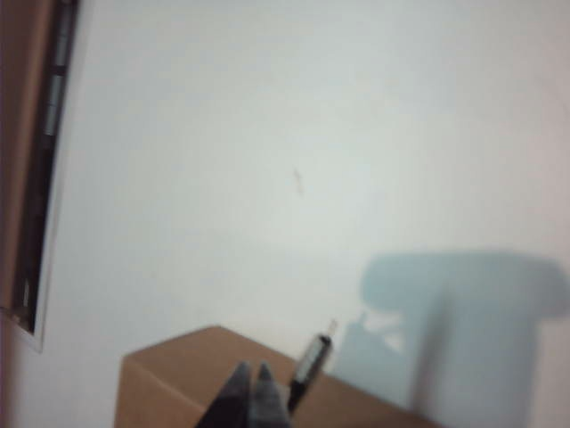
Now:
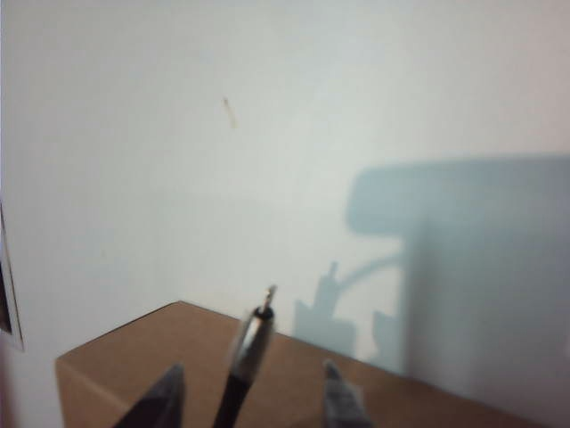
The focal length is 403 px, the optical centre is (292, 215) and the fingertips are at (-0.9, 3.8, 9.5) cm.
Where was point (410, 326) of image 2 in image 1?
[420, 373]
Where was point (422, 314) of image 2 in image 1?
[431, 364]
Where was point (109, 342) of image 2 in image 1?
[167, 350]
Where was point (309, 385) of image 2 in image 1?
[335, 407]
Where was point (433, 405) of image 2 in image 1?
out of view
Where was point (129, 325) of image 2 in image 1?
[181, 338]
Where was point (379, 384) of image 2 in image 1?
[390, 415]
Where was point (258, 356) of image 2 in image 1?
[317, 370]
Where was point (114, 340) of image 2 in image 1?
[170, 348]
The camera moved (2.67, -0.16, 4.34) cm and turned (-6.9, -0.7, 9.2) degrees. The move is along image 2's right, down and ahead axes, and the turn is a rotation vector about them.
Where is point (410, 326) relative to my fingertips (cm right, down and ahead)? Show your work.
Same point in image 1: (420, 373)
Lens distortion: small
With the camera's turn undone = (420, 373) rotated by (6.9, 0.7, -9.2) degrees = (440, 298)
Parallax in x = 440 - 410 = 30 px
Pixels from centre = 440 - 292 = 148 px
Depth = (focal length * move right - pixels from centre * move ahead) / parallax = (403 * 2.67 - 148 * 4.34) / 30 = (1076.01 - 642.32) / 30 = 433.69 / 30 = 14.5 cm
Right of the camera = (x - centre x) * depth / focal length = (410 - 292) * 14.5 / 403 = 4.2 cm
Down from the camera = (y - centre y) * depth / focal length = (326 - 215) * 14.5 / 403 = 4.0 cm
From the fingertips = (right, down, depth) - fingertips = (4.2, 4.0, 14.5) - (-0.9, 3.8, 9.5) = (5.1, 0.2, 5.0) cm
Would closing now pinch that exact spot? no
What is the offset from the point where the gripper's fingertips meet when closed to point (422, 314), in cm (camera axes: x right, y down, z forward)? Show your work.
Same point in image 1: (431, 364)
Lens distortion: small
With the camera's turn undone = (431, 364) rotated by (6.9, 0.7, -9.2) degrees = (450, 288)
Parallax in x = 450 - 422 = 28 px
Pixels from centre = 450 - 292 = 158 px
Depth = (focal length * move right - pixels from centre * move ahead) / parallax = (403 * 2.67 - 158 * 4.34) / 28 = (1076.01 - 685.72) / 28 = 390.29 / 28 = 13.9 cm
Right of the camera = (x - centre x) * depth / focal length = (422 - 292) * 13.9 / 403 = 4.5 cm
Down from the camera = (y - centre y) * depth / focal length = (314 - 215) * 13.9 / 403 = 3.4 cm
From the fingertips = (right, down, depth) - fingertips = (4.5, 3.4, 13.9) - (-0.9, 3.8, 9.5) = (5.4, -0.4, 4.4) cm
Would closing now pinch that exact spot? no
